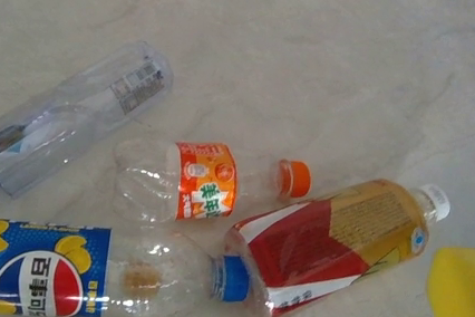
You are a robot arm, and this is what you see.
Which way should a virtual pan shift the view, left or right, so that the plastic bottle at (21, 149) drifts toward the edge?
right

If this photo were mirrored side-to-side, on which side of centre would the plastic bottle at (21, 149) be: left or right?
right

